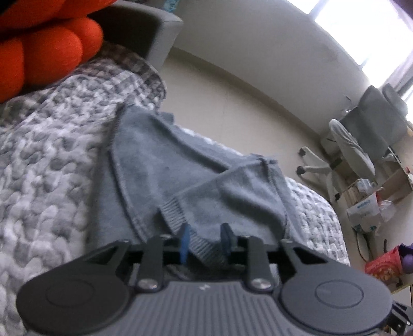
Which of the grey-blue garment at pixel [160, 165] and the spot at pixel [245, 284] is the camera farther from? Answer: grey-blue garment at pixel [160, 165]
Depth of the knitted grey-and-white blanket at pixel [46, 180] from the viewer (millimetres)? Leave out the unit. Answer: 142
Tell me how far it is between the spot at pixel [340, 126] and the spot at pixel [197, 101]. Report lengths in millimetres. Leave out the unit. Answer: 1004
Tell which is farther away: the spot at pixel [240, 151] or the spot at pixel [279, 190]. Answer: spot at pixel [240, 151]
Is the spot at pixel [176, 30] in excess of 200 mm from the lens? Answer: yes
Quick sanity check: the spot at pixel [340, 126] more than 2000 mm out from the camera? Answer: no
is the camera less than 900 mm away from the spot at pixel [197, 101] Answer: no
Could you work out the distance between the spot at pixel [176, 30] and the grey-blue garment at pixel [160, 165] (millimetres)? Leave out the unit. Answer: 447
